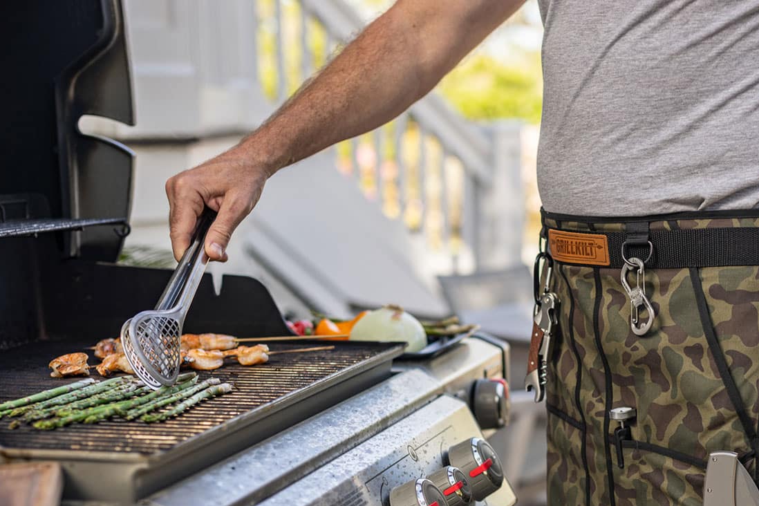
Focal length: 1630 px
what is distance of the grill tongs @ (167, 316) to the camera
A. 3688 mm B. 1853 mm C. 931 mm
B
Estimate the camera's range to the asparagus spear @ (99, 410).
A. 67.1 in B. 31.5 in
A
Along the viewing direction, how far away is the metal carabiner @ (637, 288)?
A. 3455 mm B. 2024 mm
B
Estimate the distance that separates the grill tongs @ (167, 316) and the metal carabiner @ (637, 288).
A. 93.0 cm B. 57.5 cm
B
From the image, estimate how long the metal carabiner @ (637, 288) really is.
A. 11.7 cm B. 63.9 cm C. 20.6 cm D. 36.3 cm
A
